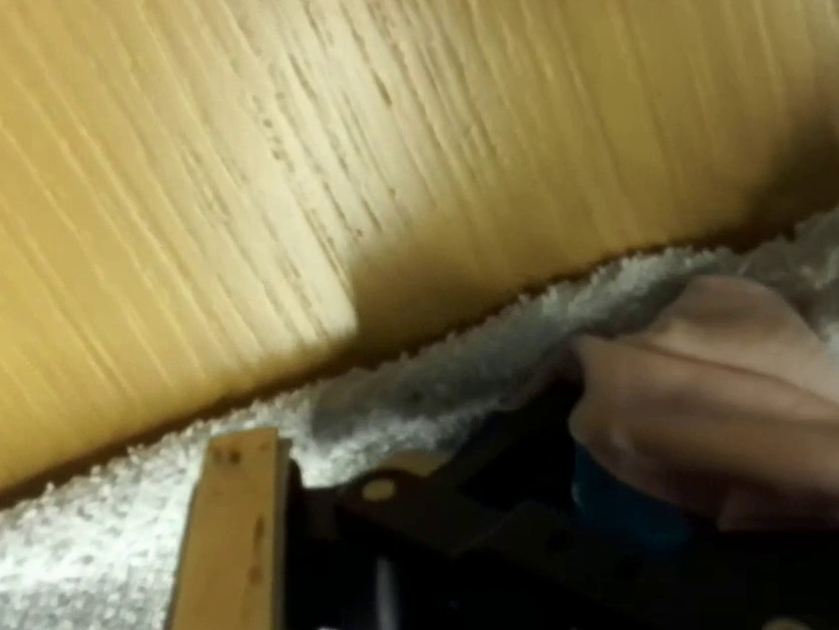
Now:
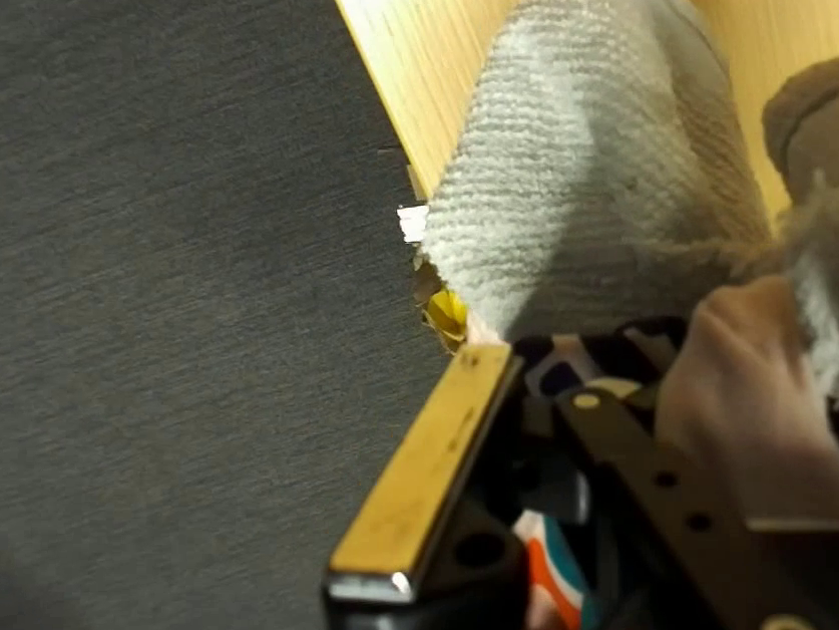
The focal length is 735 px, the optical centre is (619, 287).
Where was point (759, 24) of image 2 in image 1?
hidden
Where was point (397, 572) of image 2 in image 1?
out of view
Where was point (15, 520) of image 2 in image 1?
out of view
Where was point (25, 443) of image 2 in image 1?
out of view
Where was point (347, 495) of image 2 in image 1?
out of view
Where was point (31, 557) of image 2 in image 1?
out of view
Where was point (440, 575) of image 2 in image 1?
on the gripper
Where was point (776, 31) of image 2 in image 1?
hidden
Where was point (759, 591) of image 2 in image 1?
on the gripper
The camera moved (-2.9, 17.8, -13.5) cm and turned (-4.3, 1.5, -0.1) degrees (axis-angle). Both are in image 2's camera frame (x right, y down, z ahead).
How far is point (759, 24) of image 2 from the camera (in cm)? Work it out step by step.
Match in image 1: hidden, so can't triangulate
Estimated depth ≈ 32.0 cm
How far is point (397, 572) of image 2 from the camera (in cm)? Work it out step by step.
Match in image 1: out of view, so can't triangulate
Estimated depth ≈ 8.4 cm
